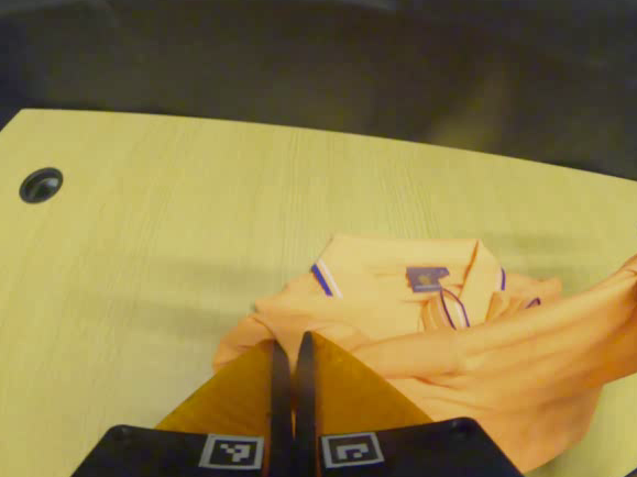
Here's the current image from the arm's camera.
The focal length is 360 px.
- range to the pale wooden counter located at (114, 276): 0.274 m
- the pale wooden counter located at (114, 276) / pixel (333, 219) distance: 0.221 m
- 3D distance between pixel (426, 122) and pixel (513, 164): 0.169 m
- camera distance pixel (467, 166) minus pixel (336, 364): 0.314 m
- depth to pixel (333, 219): 0.357 m
- estimated depth of pixel (379, 301): 0.293 m
- camera depth of pixel (474, 229): 0.375 m
- depth reading for pixel (513, 164): 0.464 m
